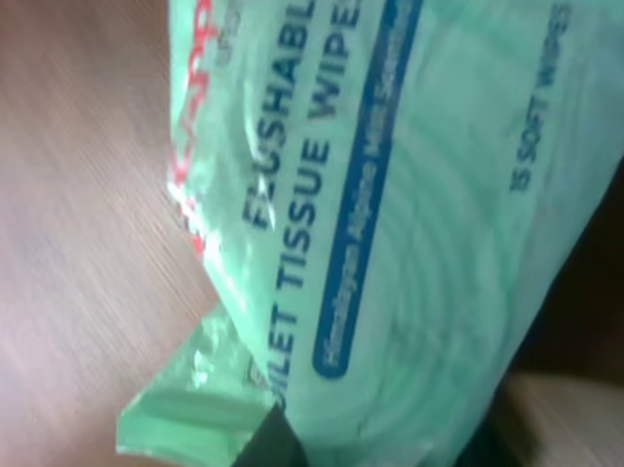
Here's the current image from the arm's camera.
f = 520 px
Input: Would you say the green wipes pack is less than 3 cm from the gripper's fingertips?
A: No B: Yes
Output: A: No
